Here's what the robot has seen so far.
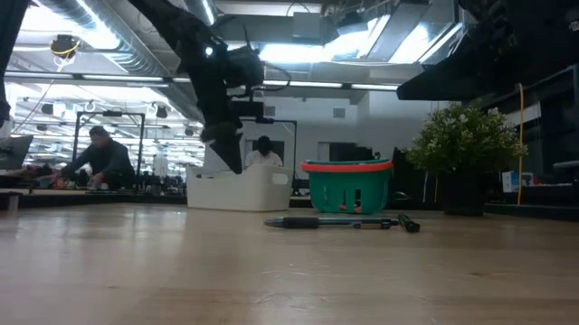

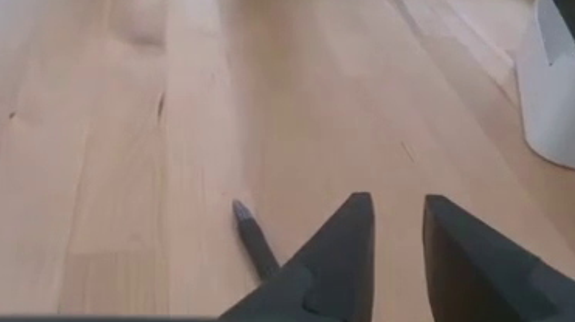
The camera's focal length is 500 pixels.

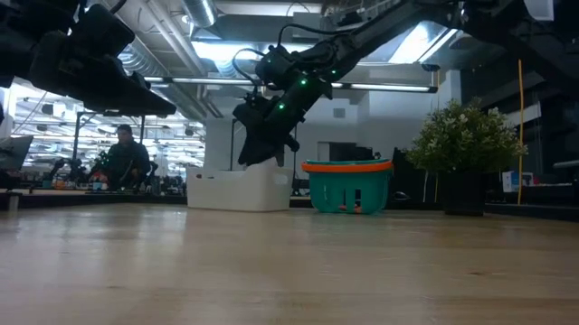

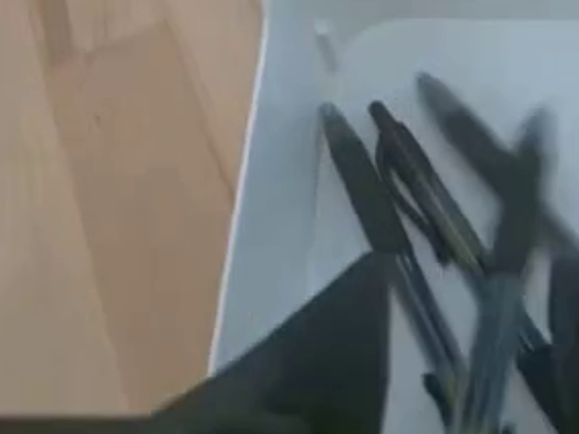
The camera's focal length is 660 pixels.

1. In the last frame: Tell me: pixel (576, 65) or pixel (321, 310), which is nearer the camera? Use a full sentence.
Depth-wise, of pixel (576, 65) and pixel (321, 310), the nearer is pixel (321, 310).
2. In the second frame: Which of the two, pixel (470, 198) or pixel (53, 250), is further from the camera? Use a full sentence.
Measured from the camera, the farther of pixel (470, 198) and pixel (53, 250) is pixel (470, 198).
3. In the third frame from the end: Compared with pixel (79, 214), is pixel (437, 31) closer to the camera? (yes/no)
no
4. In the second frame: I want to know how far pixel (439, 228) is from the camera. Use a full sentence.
The estimated depth of pixel (439, 228) from the camera is 8.9 centimetres.
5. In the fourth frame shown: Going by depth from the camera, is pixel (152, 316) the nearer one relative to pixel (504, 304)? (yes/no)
no
